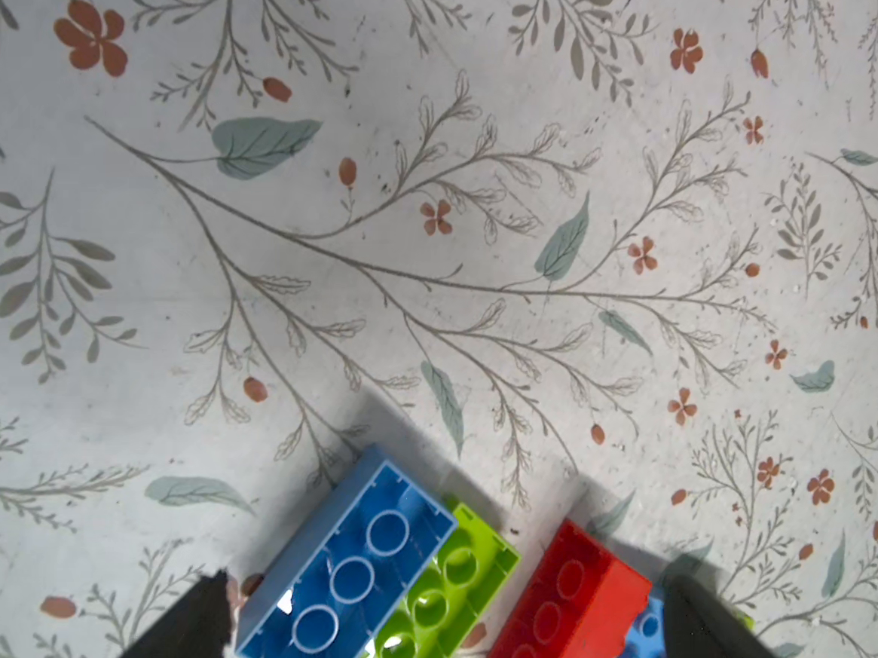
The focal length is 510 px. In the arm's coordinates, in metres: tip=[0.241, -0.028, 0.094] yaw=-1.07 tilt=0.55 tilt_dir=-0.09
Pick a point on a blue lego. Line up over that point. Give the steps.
Blue lego: pixel (349, 565)
Going straight down, the gripper lands at: (375, 488)
Error right in the image ≈ -0.008 m
Error up in the image ≈ -0.022 m
Image right, in the arm's axes = (cos(yaw), sin(yaw)) = (cos(-1.07), sin(-1.07)) = (0.480, -0.877)
Image up, in the arm's axes = (-sin(yaw), cos(yaw)) = (0.877, 0.480)
Move = error right × image right + error up × image up = -0.008 × (0.480, -0.877) + (-0.022) × (0.877, 0.480) = (-0.023, -0.004) m
Target = tip + move = (0.241, -0.028) + (-0.023, -0.004) = (0.218, -0.032) m
Distance to move = √((-0.023)² + (-0.004)²) = 0.023 m
Already lined up (within 0.02 m)? 0.023 ≥ 0.02, so no
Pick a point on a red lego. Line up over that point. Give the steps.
Red lego: pixel (560, 641)
Going straight down, the gripper lands at: (375, 488)
Error right in the image ≈ 0.059 m
Error up in the image ≈ -0.052 m
Image right, in the arm's axes = (cos(yaw), sin(yaw)) = (cos(-1.07), sin(-1.07)) = (0.480, -0.877)
Image up, in the arm's axes = (-sin(yaw), cos(yaw)) = (0.877, 0.480)
Move = error right × image right + error up × image up = 0.059 × (0.480, -0.877) + (-0.052) × (0.877, 0.480) = (-0.017, -0.077) m
Target = tip + move = (0.241, -0.028) + (-0.017, -0.077) = (0.224, -0.105) m
Distance to move = √((-0.017)² + (-0.077)²) = 0.079 m
Already lined up (within 0.02 m)? 0.079 ≥ 0.02, so no
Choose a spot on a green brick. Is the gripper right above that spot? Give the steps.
Green brick: pixel (429, 625)
Going straight down, the gripper lands at: (375, 488)
Error right in the image ≈ 0.020 m
Error up in the image ≈ -0.047 m
Image right, in the arm's axes = (cos(yaw), sin(yaw)) = (cos(-1.07), sin(-1.07)) = (0.480, -0.877)
Image up, in the arm's axes = (-sin(yaw), cos(yaw)) = (0.877, 0.480)
Move = error right × image right + error up × image up = 0.020 × (0.480, -0.877) + (-0.047) × (0.877, 0.480) = (-0.032, -0.040) m
Target = tip + move = (0.241, -0.028) + (-0.032, -0.040) = (0.209, -0.068) m
Distance to move = √((-0.032)² + (-0.040)²) = 0.051 m
Lined up (within 0.02 m)? 0.051 ≥ 0.02, so no
